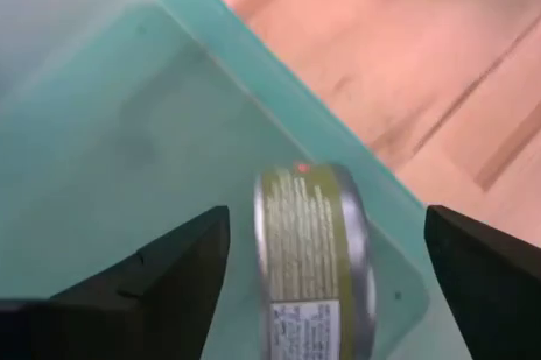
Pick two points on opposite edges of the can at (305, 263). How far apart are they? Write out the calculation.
Actual span: about 3.5 cm
Endpoints: (259, 267), (370, 259)
Span in the image = sqrt((370 - 259)^2 + (267 - 259)^2) = 111 px
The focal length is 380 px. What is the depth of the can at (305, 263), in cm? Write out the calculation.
Depth = focal length * actual span / span in the image = 380 * 3.5 / 111 = 12.0 cm
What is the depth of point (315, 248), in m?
0.117
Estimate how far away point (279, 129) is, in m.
0.205
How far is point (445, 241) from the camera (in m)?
0.094
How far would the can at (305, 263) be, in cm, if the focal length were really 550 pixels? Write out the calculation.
Depth = focal length * actual span / span in the image = 550 * 3.5 / 111 = 17.3 cm
